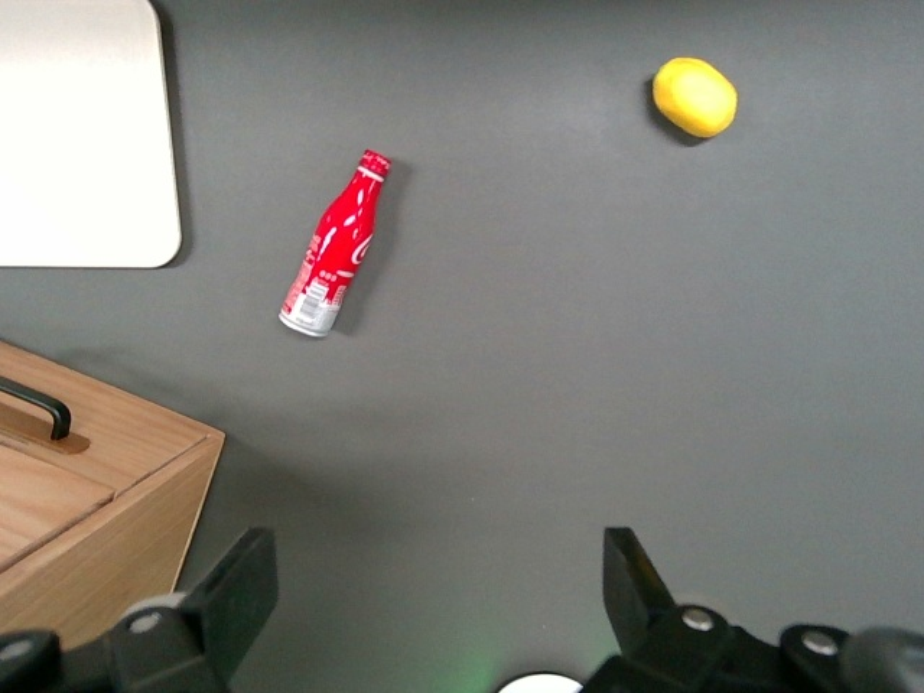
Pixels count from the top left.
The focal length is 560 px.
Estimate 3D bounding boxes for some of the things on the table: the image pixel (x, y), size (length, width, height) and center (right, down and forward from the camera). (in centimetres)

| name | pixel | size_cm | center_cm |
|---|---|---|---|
| yellow lemon | [698, 98] | [7.9, 5.6, 4.6] | [21.3, -23.2, 51.7] |
| red coca-cola bottle | [341, 238] | [18.9, 5.2, 4.0] | [-12.0, -10.2, 56.2] |

